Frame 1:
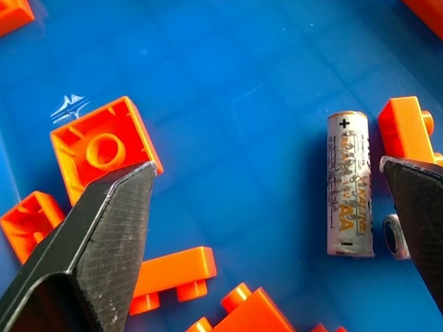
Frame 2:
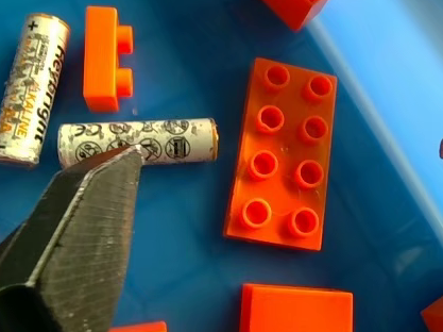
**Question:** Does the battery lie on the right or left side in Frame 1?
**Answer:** Right

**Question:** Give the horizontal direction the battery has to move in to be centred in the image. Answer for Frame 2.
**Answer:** Right

